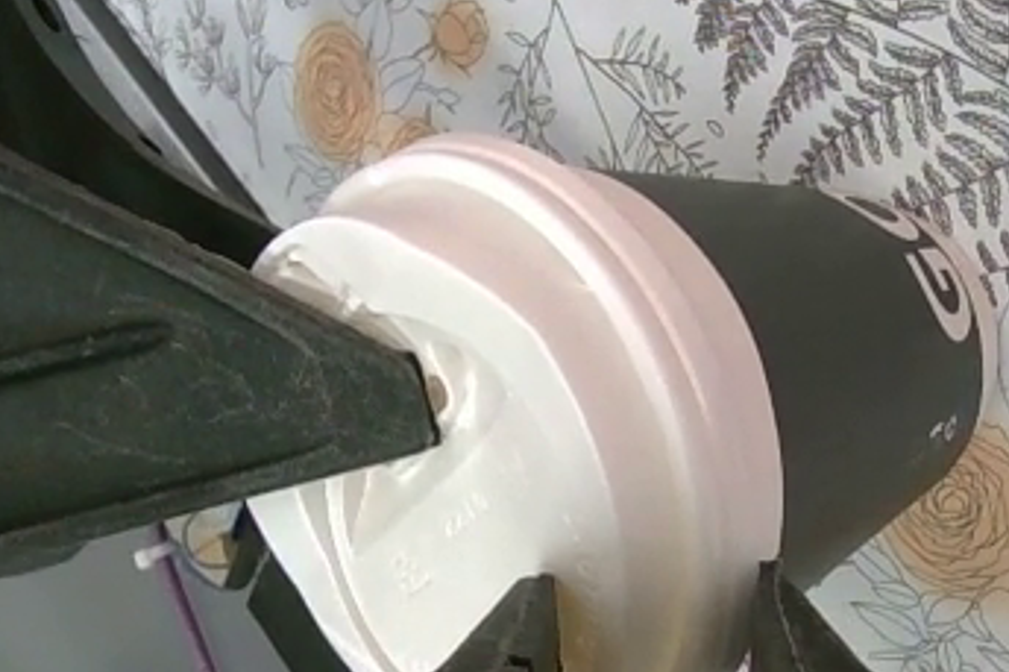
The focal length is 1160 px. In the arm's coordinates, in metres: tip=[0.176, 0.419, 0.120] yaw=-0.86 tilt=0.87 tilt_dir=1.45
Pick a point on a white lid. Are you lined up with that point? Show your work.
White lid: pixel (605, 459)
Going straight down, the gripper lands at: (659, 604)
Gap right in the picture ≈ -0.002 m
Gap up in the picture ≈ 0.020 m
Picture right, in the arm's axes = (cos(yaw), sin(yaw)) = (cos(-0.86), sin(-0.86)) = (0.652, -0.758)
Picture up, in the arm's axes = (-sin(yaw), cos(yaw)) = (0.758, 0.652)
Move = gap right × picture right + gap up × picture up = -0.002 × (0.652, -0.758) + 0.020 × (0.758, 0.652) = (0.014, 0.015) m
Goal = tip + move = (0.176, 0.419) + (0.014, 0.015) = (0.190, 0.434) m
Distance to move = √(0.014² + 0.015²) = 0.021 m
Lined up (within 0.02 m)? 0.021 ≥ 0.02, so no
